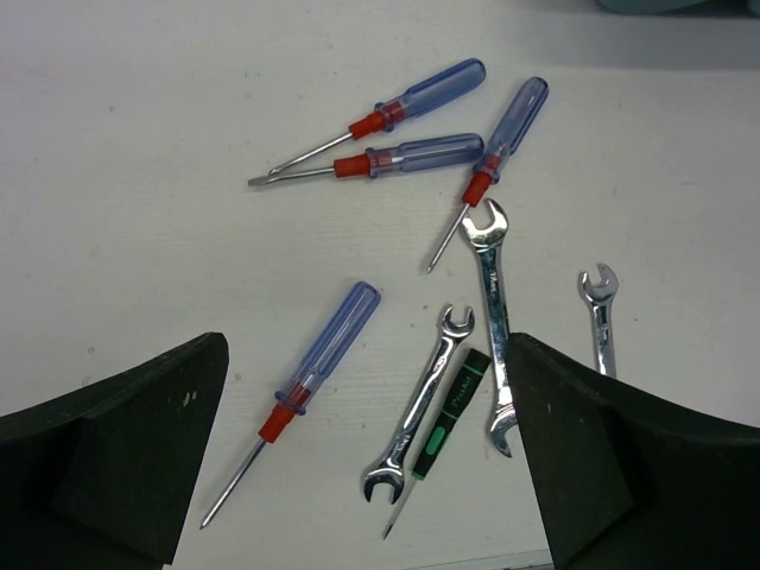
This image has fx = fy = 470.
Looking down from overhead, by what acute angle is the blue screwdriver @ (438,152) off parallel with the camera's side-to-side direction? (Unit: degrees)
12 degrees.

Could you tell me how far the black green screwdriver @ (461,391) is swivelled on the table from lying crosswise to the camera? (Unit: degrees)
62 degrees.

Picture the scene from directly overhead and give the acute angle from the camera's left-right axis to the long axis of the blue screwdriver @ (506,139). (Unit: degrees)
58 degrees.

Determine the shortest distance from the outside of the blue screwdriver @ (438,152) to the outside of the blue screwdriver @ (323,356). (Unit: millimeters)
67 millimeters.

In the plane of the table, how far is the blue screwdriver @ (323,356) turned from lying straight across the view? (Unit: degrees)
54 degrees.

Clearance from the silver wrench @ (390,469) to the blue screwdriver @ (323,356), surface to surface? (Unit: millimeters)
45 millimeters.

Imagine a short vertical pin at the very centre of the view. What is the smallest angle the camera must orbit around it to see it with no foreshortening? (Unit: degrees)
81 degrees.

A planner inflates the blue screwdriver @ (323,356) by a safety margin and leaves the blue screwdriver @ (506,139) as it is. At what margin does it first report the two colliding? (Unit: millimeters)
37 millimeters.

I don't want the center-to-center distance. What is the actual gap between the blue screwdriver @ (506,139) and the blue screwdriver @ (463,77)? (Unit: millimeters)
25 millimeters.

